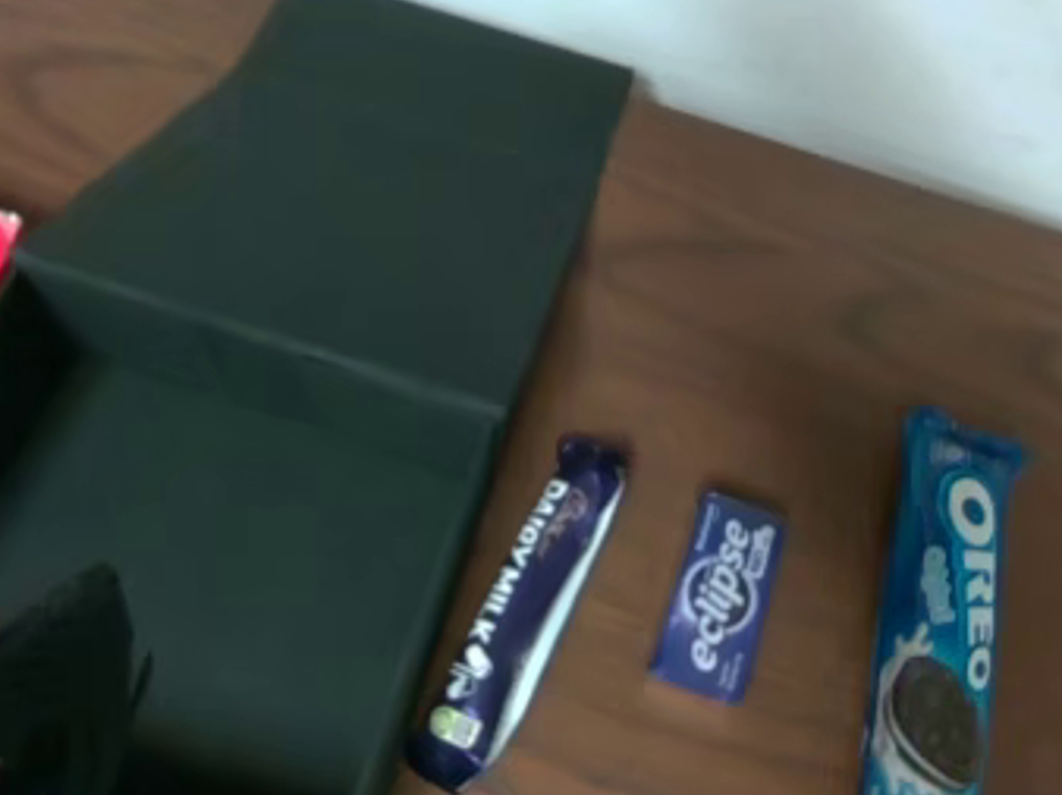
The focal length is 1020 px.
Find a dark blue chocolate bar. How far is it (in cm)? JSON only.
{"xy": [538, 582], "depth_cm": 41.4}
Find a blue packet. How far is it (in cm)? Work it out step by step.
Position in the image: (928, 711)
Edges: (880, 618), (995, 632)
Size in the image = √((995 − 880)² + (632 − 618)²) = 116 px
Real size ≈ 4.6 cm
Distance = focal length × real size / size in the image = 1020 × 4.6 / 116 = 40.4 cm
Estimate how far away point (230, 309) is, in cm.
39.3
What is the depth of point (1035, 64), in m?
0.513
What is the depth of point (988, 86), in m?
0.532
